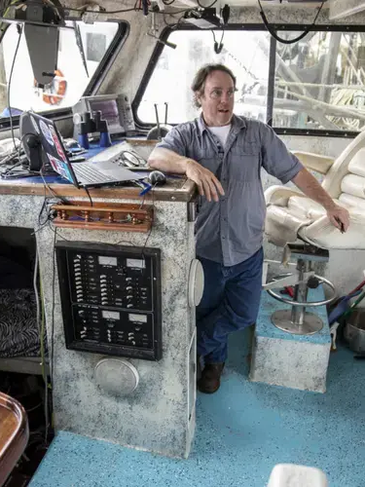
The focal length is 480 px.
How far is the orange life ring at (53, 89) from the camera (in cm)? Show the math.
Edges: (66, 79), (43, 102)
True span ~ 25.0 cm
Span in pixels = sqrt((66 - 43)**2 + (102 - 79)**2) = 33 px
Depth = focal length * true span / span in pixels = 480 * 25.0 / 33 = 363.6 cm
